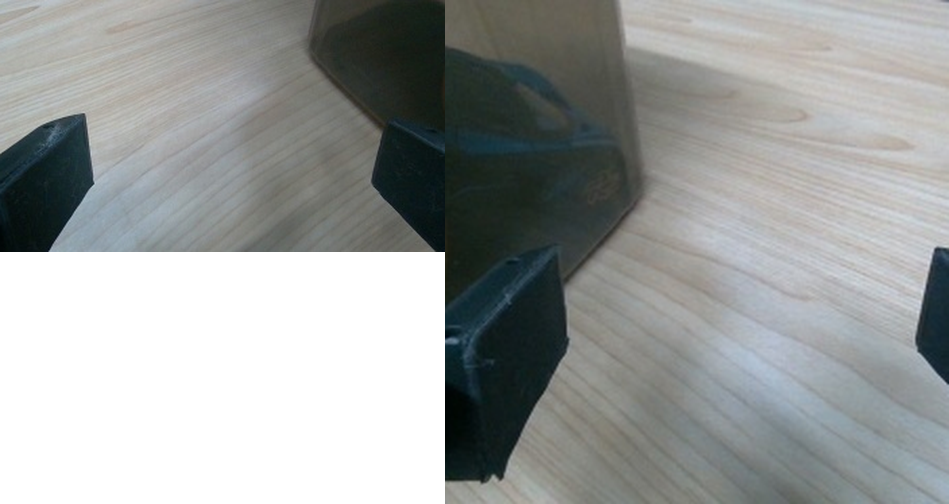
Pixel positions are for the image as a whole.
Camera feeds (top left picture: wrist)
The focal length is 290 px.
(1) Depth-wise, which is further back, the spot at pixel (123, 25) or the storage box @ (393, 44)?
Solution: The spot at pixel (123, 25) is farther.
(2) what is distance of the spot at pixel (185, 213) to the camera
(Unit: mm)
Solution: Roughly 134 mm.
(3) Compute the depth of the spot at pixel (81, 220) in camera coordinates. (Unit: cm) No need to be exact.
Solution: Approximately 13 cm.
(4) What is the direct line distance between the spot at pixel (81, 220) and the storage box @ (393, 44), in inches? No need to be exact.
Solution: I get 6 in.
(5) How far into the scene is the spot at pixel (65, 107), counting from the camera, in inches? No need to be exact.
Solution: 6 in from the camera.
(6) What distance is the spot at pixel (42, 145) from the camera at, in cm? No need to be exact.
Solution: Depth: 7 cm.
